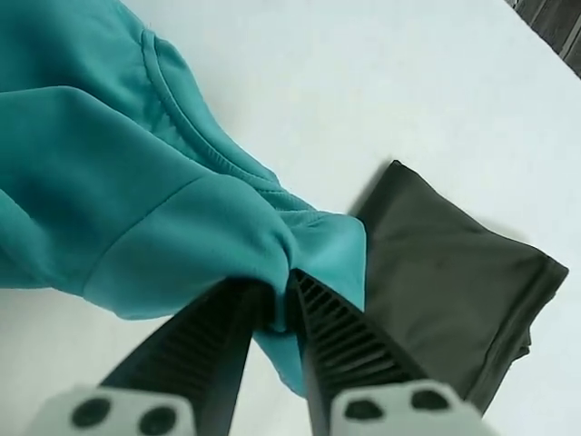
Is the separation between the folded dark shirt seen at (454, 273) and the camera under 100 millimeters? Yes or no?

No

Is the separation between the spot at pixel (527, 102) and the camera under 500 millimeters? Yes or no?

Yes

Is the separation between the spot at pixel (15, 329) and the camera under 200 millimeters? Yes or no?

No

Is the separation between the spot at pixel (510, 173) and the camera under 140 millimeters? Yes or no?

No

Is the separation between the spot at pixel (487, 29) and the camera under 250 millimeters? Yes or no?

No

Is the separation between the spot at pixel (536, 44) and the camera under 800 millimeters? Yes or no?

Yes

